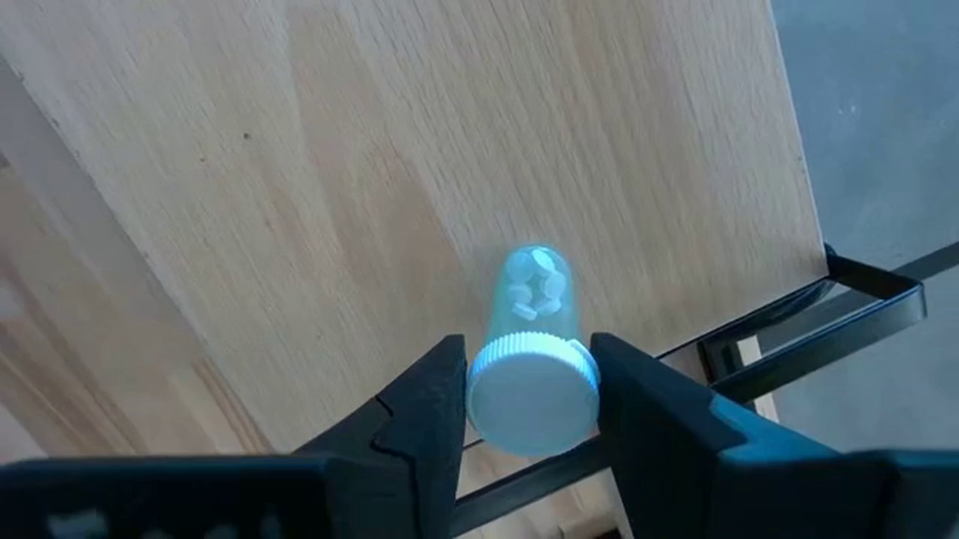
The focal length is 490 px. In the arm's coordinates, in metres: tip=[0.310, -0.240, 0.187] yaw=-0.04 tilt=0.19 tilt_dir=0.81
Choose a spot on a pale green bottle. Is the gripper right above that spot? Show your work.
Pale green bottle: pixel (531, 288)
Where the gripper would land: (536, 352)
Error right in the image ≈ 0.003 m
Error up in the image ≈ 0.009 m
Image right, in the arm's axes = (cos(yaw), sin(yaw)) = (cos(-0.04), sin(-0.04)) = (0.999, -0.040)
Image up, in the arm's axes = (-sin(yaw), cos(yaw)) = (0.040, 0.999)
Move = error right × image right + error up × image up = 0.003 × (0.999, -0.040) + 0.009 × (0.040, 0.999) = (0.003, 0.009) m
Goal = tip + move = (0.310, -0.240) + (0.003, 0.009) = (0.313, -0.231) m
Distance to move = √(0.003² + 0.009²) = 0.009 m
Lined up (within 0.02 m)? 0.009 < 0.02, so yes
